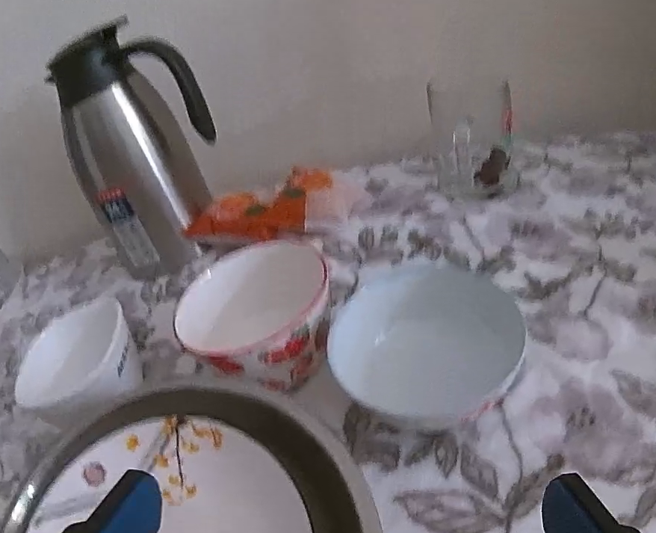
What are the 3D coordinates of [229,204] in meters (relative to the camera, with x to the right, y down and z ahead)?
(-0.105, -0.067, 0.478)

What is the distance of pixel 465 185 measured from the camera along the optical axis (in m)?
0.439

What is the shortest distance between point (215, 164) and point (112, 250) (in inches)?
7.22

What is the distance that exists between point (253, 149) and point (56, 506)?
1.572 feet

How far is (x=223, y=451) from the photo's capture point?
0.741ft

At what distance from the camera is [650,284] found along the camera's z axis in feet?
0.971

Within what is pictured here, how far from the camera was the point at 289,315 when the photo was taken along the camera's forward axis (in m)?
0.355

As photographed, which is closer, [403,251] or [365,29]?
[403,251]

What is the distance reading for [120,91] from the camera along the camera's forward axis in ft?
1.308

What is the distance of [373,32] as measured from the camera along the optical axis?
0.502 m

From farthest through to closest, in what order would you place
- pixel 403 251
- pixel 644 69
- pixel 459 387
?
pixel 644 69
pixel 403 251
pixel 459 387

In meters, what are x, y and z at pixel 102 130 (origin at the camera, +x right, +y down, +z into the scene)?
(-0.222, -0.142, 0.404)

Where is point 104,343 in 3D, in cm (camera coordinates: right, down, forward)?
(-20.2, 6.3, 37.4)

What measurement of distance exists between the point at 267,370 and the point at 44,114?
1.765 feet

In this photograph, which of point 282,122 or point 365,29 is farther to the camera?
point 282,122

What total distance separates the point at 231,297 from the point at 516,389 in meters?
0.222

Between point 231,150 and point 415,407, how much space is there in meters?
0.444

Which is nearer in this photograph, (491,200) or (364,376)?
(364,376)

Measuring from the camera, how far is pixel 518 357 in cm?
22.4

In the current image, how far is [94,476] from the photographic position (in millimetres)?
231

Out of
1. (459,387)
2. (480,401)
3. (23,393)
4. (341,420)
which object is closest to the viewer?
(480,401)

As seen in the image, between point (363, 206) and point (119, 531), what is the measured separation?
0.427m

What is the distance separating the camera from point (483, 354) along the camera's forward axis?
0.857 feet
